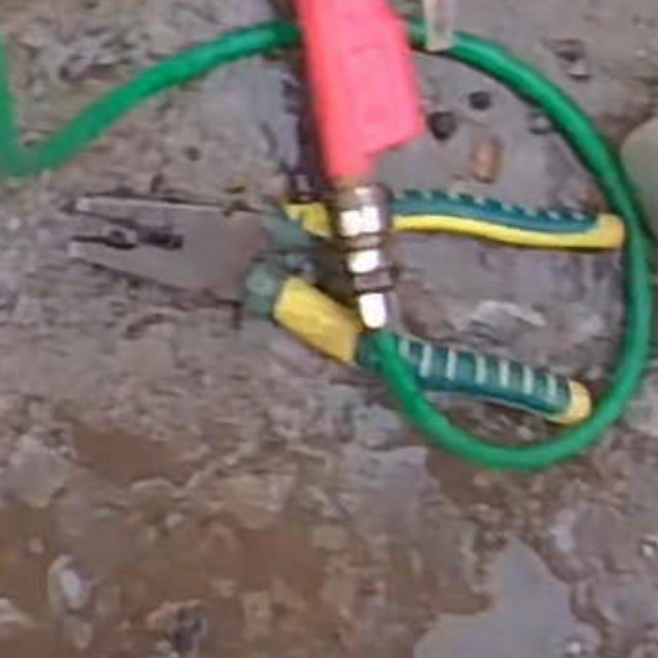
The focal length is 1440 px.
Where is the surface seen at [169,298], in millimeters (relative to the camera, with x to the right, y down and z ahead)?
(-57, -11, 515)

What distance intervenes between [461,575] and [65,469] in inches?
6.12

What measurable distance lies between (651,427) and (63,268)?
23.4 cm

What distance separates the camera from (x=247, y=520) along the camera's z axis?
1.759 ft

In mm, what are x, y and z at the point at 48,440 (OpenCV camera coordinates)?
(-100, 40, 514)

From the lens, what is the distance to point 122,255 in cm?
50.6

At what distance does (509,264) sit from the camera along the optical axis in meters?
0.542

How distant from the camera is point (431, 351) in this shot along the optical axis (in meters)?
0.527

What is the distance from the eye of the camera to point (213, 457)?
0.525m

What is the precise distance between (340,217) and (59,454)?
0.132 metres

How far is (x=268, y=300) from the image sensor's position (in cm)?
50.9

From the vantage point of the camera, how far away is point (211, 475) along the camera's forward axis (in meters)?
0.525

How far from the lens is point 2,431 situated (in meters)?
0.511

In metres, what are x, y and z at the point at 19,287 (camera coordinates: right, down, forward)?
(-0.109, -0.015, 0.503)

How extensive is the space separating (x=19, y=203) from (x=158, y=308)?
0.203ft

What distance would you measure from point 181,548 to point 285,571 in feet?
0.133

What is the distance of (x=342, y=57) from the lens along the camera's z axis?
1.575 feet

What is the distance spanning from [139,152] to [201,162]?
0.023 m
